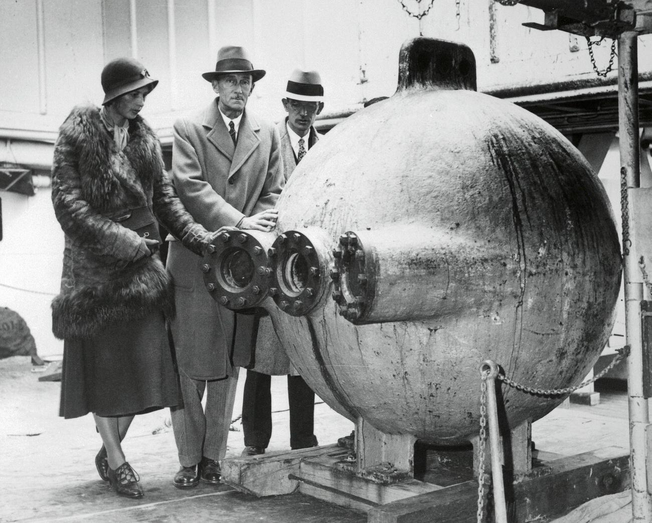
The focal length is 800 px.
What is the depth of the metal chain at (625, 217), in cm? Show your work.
Edges: (623, 166), (626, 256)
Real size ≈ 34.9 cm
Size in the image = √((626 - 623)² + (256 - 166)²) = 90 px
Depth = focal length · real size / size in the image = 800 · 34.9 / 90 = 310.2 cm
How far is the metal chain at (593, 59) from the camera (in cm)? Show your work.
Edges: (602, 37), (602, 77)
Real size ≈ 17.2 cm
Size in the image = 77 - 37 = 40 px
Depth = focal length · real size / size in the image = 800 · 17.2 / 40 = 344.0 cm
